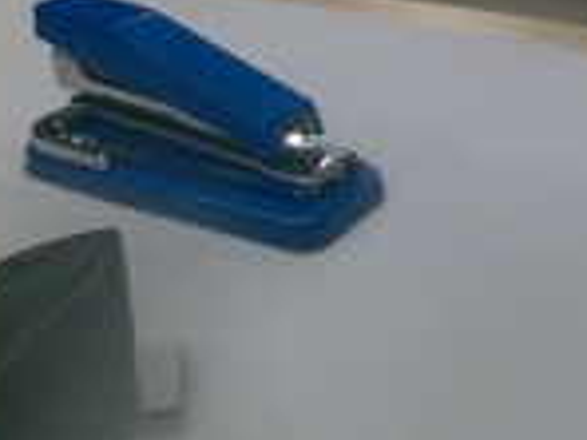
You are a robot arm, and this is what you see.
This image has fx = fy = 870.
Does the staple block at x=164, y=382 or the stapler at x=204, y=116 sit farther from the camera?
The stapler.
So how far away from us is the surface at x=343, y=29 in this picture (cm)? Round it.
46 centimeters.
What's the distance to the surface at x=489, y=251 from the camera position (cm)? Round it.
27 centimeters.
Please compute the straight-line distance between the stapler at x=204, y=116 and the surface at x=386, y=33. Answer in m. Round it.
0.19 meters.
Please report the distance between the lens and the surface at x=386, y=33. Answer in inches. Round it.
18 inches.
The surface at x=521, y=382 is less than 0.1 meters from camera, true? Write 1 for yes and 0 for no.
0
